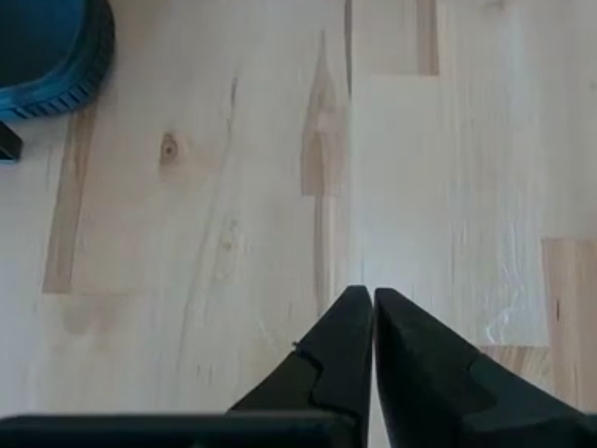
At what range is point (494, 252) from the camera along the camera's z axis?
226mm

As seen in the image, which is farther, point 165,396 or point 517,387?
point 165,396

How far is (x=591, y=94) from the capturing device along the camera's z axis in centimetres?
24.4

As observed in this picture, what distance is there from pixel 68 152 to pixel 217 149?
6.7 centimetres

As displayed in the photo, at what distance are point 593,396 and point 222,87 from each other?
0.215 m

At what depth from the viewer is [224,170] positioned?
0.773 feet

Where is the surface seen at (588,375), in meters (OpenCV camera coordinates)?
(0.125, 0.065, 0.213)

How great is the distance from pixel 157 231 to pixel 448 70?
15.8 cm

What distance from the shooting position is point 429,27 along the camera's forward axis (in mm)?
253

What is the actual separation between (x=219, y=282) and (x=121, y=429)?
19.0 cm

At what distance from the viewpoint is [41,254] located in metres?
0.227

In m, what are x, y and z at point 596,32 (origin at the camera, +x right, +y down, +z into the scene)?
(0.153, -0.098, 0.252)

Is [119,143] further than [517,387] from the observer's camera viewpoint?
Yes

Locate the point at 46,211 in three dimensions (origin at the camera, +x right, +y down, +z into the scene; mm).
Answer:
(-111, -6, 232)

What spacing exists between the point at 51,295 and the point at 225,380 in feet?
0.272

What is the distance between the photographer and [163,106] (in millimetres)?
243

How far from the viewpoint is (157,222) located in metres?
0.230

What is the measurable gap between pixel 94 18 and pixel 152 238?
10.0 cm

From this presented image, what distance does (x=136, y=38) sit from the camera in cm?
25.2

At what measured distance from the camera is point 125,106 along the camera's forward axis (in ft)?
0.799

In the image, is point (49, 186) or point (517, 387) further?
point (49, 186)
